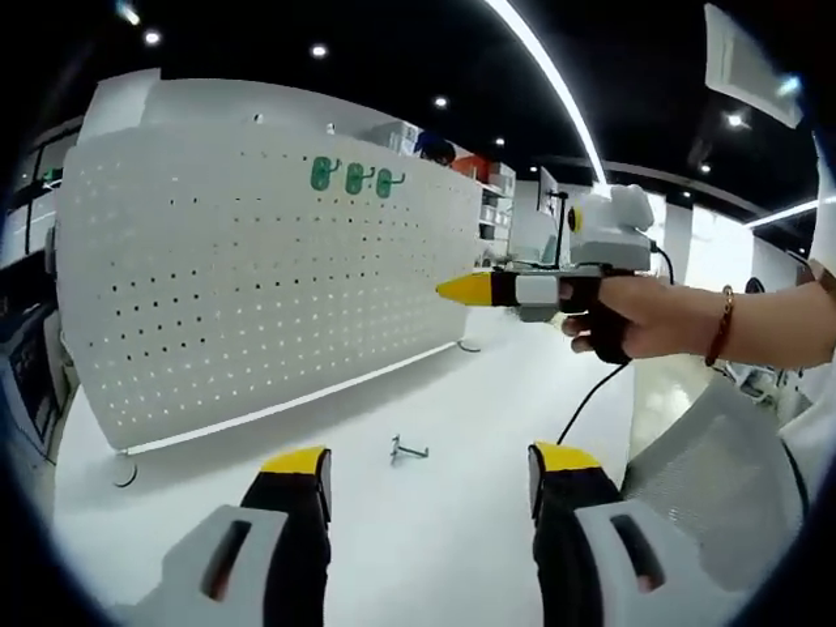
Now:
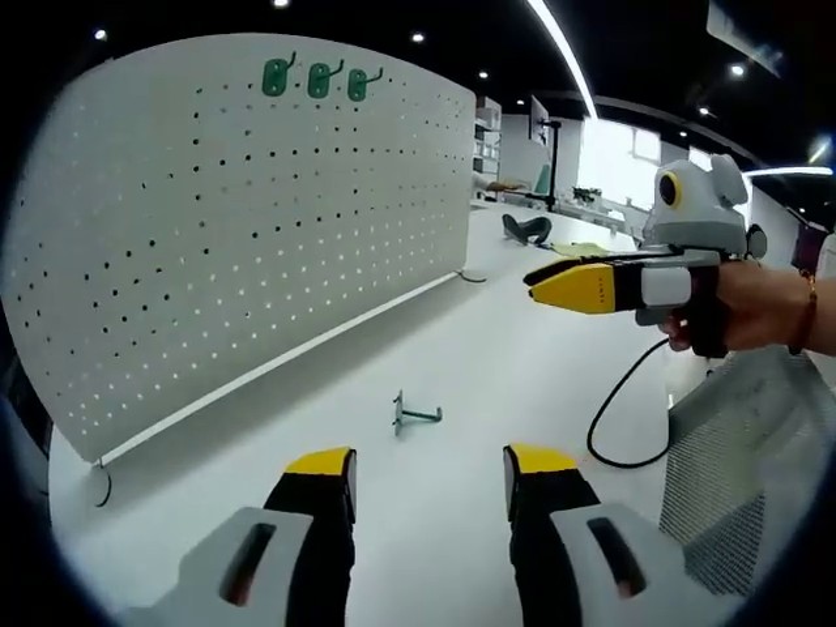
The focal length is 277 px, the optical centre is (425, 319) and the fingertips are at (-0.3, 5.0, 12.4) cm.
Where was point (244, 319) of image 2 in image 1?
[261, 350]
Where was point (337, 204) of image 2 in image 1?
[355, 278]
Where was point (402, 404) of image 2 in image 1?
[399, 442]
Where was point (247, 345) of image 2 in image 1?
[261, 372]
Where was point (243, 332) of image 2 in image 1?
[258, 361]
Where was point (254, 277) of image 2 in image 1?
[272, 318]
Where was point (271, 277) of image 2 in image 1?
[286, 320]
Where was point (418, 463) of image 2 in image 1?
[408, 485]
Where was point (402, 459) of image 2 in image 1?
[396, 485]
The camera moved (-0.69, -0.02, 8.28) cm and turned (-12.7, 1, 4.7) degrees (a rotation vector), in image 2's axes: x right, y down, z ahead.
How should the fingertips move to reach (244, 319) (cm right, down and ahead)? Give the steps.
In image 1: (261, 350)
Lens distortion: too large to triangulate
Depth by eye ≈ 24.2 cm
Right of the camera ≈ -18.6 cm
Down from the camera ≈ 0.0 cm
From the fingertips = (right, down, depth) - fingertips = (-18.6, 0.0, 24.2) - (-0.3, 5.0, 12.4) = (-18.3, -5.0, 11.8) cm
Between the fingers? no
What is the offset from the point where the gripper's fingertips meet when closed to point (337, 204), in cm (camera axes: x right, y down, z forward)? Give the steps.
In image 1: (355, 278)
Lens distortion: too large to triangulate
Depth by eye ≈ 28.3 cm
Right of the camera ≈ -9.9 cm
Down from the camera ≈ -13.1 cm
From the fingertips = (right, down, depth) - fingertips = (-9.9, -13.1, 28.3) - (-0.3, 5.0, 12.4) = (-9.6, -18.1, 15.9) cm
Between the fingers? no
